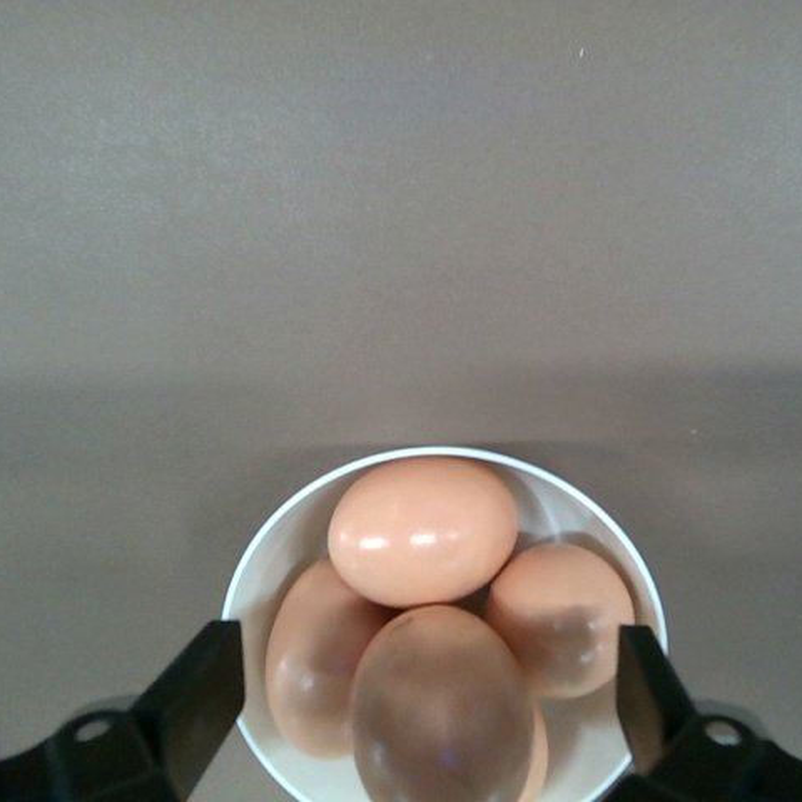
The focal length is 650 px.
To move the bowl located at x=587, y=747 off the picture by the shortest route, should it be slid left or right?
Right
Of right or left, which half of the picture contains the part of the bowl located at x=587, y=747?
Right
